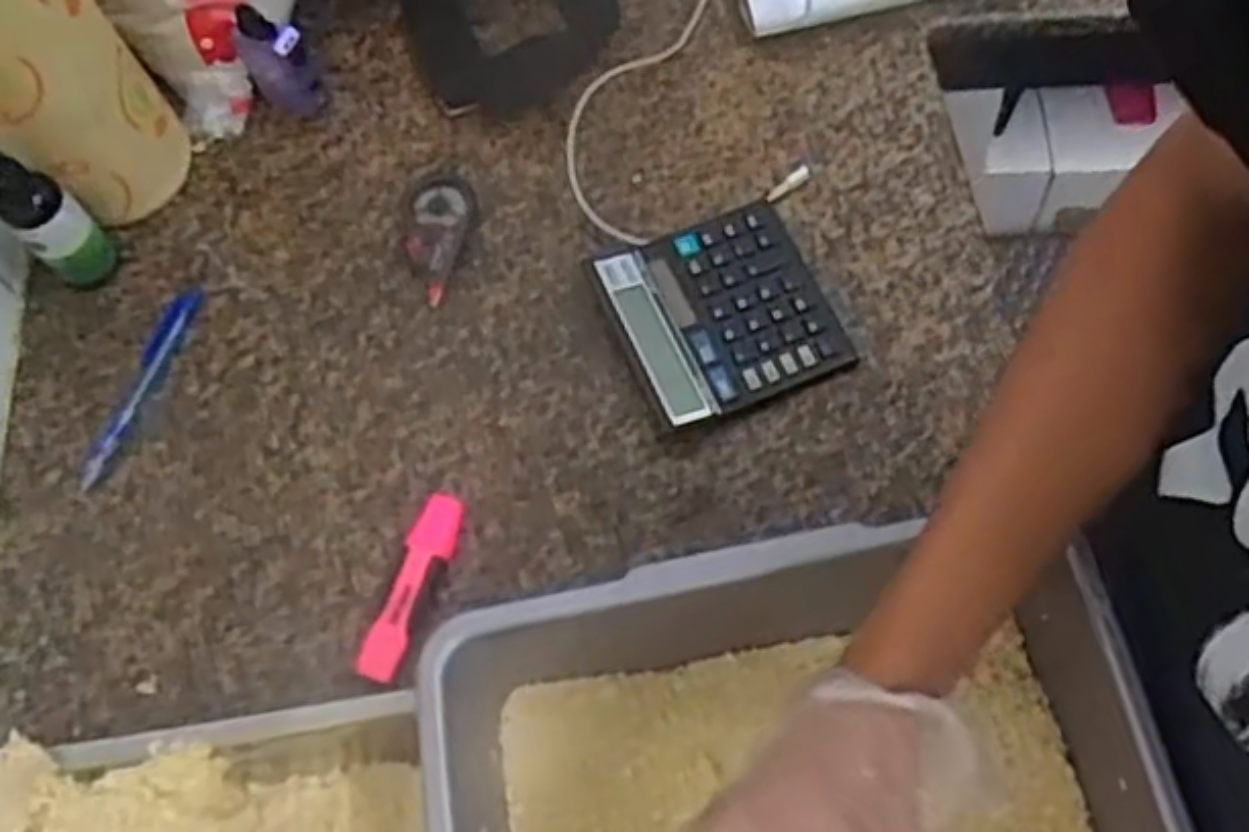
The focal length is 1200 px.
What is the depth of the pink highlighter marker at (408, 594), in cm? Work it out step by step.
Edges: (455, 494), (367, 681)
Physical size across the line of sight ~ 11.3 cm
Size in pixels = sqrt((455 - 367)**2 + (681 - 494)**2) = 207 px
Distance = focal length * physical size / size in pixels = 1200 * 11.3 / 207 = 65.5 cm
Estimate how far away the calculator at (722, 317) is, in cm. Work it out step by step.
Edges: (626, 354), (815, 274)
Physical size across the line of sight ~ 12.5 cm
Size in pixels = sqrt((815 - 626)**2 + (354 - 274)**2) = 205 px
Distance = focal length * physical size / size in pixels = 1200 * 12.5 / 205 = 73.2 cm
